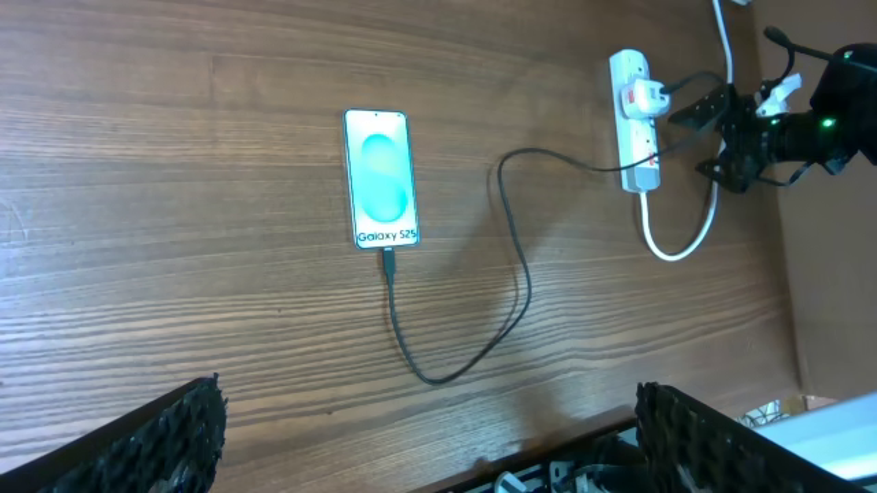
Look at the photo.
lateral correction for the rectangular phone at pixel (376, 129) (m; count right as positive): -0.07
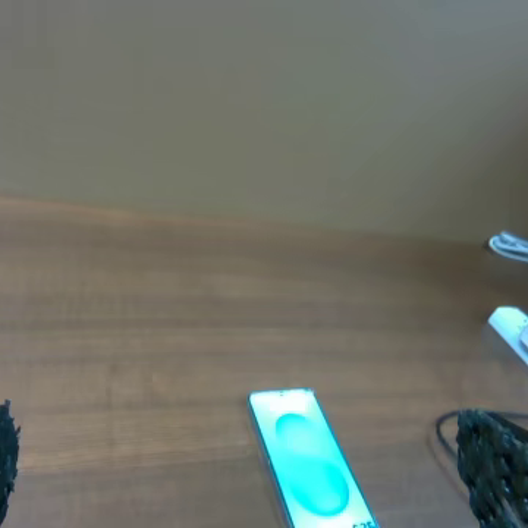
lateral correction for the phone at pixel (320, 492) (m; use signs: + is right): +0.06
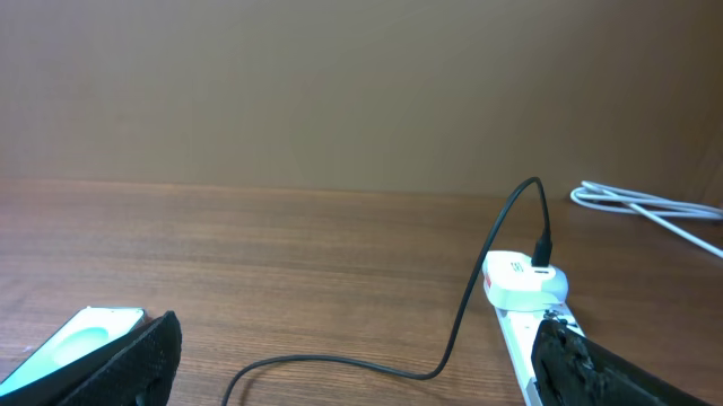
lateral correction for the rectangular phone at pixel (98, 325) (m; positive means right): -0.24
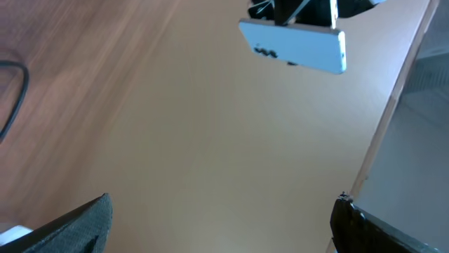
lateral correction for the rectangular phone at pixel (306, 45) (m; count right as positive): +0.10
